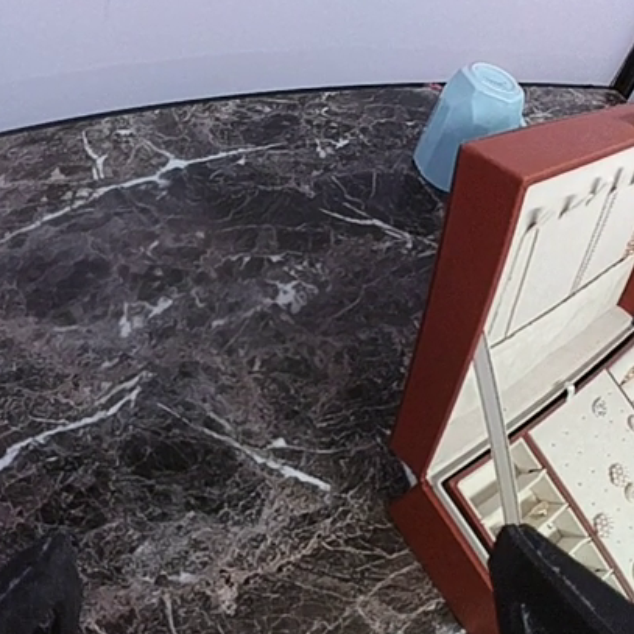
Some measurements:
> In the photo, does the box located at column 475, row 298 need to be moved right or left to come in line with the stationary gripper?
Left
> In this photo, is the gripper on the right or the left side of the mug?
Left
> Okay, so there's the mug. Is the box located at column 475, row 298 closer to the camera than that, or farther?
Closer
